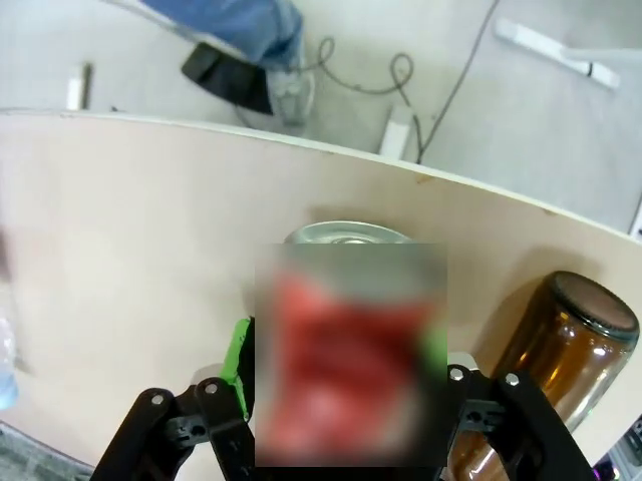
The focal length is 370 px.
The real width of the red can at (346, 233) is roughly 1.6 inches.
